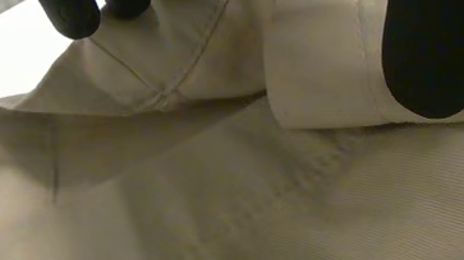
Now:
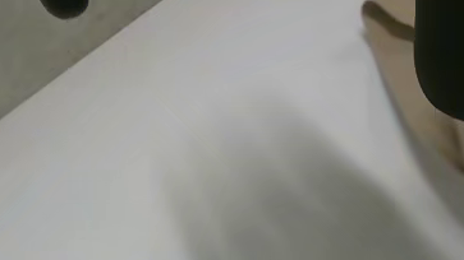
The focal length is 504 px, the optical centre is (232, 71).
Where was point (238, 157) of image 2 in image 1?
out of view
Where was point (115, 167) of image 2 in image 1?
out of view
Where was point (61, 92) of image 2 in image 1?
out of view
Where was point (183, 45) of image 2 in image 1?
out of view
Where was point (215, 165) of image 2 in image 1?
out of view
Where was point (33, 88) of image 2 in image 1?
out of view
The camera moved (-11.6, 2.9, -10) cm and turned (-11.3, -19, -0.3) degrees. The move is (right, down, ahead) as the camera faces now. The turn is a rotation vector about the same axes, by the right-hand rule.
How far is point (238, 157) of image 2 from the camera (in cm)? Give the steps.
Match in image 1: out of view, so can't triangulate
Depth ≈ 30.4 cm
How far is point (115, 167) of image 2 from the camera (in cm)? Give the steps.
Match in image 1: out of view, so can't triangulate
Depth ≈ 37.6 cm
